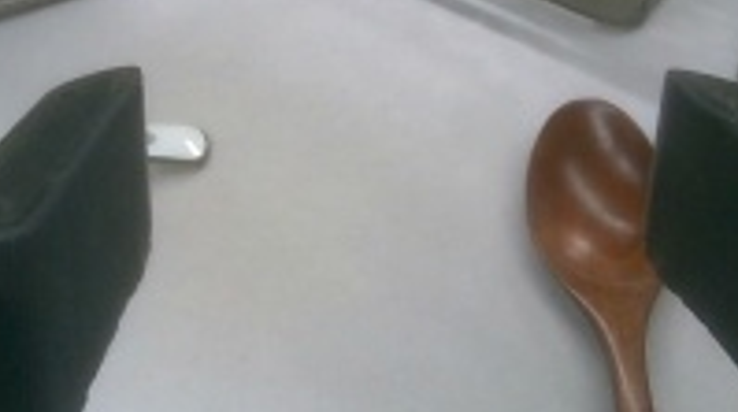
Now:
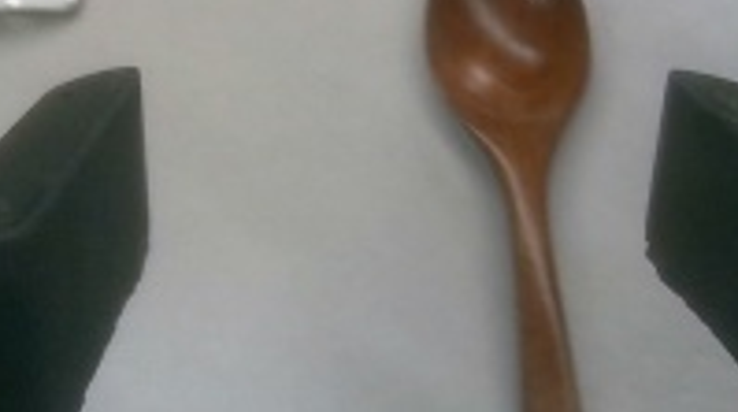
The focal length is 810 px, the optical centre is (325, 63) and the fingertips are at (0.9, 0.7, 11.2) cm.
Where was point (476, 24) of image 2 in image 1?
[572, 195]
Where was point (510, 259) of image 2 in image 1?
out of view
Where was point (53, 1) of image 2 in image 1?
[179, 151]
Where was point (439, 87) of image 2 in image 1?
[540, 253]
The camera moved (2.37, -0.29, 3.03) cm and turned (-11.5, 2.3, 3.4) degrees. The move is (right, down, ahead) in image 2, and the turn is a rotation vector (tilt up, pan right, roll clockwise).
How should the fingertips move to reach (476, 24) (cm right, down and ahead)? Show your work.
In image 1: (572, 195)
Lens distortion: small
Without the rotation = (572, 195) rotated by (11.5, -2.3, -3.4) degrees = (537, 17)
Parallax in x = 537 − 476 = 61 px
Pixels from centre = 537 − 325 = 212 px
Depth = (focal length × move right − pixels from centre × move ahead) / parallax = (810 × 2.37 − 212 × 3.03) / 61 = (1919.7 − 642.36) / 61 = 1277.34 / 61 = 20.9 cm
Right of the camera = (x − centre x) × depth / focal length = (476 − 325) × 20.9 / 810 = 3.9 cm
Down from the camera = (y − centre y) × depth / focal length = (24 − 63) × 20.9 / 810 = -1.0 cm
From the fingertips = (right, down, depth) − fingertips = (3.9, -1.0, 20.9) − (0.9, 0.7, 11.2) = (3.0, -1.7, 9.7) cm
Between the fingers? no
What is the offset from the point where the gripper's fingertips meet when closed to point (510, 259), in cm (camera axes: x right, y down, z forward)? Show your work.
In image 1: out of view, so can't triangulate
Depth ≈ 18.8 cm
Right of the camera = (x − centre x) × depth / focal length = (510 − 325) × 18.8 / 810 = 4.3 cm
Down from the camera = (y − centre y) × depth / focal length = (259 − 63) × 18.8 / 810 = 4.5 cm
From the fingertips = (right, down, depth) − fingertips = (4.3, 4.5, 18.8) − (0.9, 0.7, 11.2) = (3.4, 3.8, 7.6) cm
Between the fingers? no
